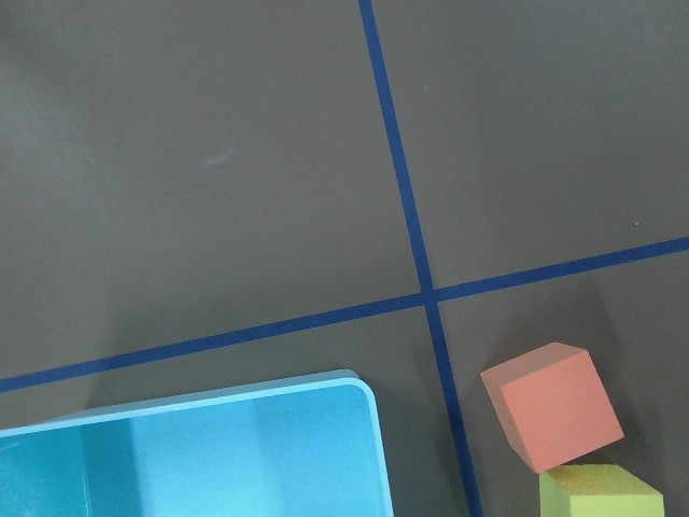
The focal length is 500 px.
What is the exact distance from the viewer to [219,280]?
0.400 metres

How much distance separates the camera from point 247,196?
0.403 meters

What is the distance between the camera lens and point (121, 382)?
15.71 inches

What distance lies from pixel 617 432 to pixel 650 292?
123 millimetres

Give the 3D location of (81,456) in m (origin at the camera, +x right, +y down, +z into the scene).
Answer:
(-0.207, 0.153, 0.391)

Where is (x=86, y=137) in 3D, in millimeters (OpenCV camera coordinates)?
(-212, -102, 411)

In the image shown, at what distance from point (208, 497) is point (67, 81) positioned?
35.7 cm

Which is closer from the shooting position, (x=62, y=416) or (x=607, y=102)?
(x=62, y=416)

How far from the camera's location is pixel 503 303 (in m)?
0.392

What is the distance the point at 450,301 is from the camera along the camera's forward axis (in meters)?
0.393

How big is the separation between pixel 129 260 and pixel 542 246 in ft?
1.080

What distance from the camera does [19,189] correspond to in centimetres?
41.1

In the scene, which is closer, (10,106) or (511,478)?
(511,478)

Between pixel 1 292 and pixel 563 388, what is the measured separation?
0.435 metres

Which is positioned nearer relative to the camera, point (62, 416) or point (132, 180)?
point (62, 416)

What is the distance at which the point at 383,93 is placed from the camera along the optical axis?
15.90 inches

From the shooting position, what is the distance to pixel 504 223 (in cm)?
39.5

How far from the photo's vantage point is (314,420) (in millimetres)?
390

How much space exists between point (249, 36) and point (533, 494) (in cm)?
42.8

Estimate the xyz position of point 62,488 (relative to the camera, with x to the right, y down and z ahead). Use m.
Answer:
(-0.209, 0.169, 0.369)

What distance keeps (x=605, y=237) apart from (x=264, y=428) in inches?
12.05
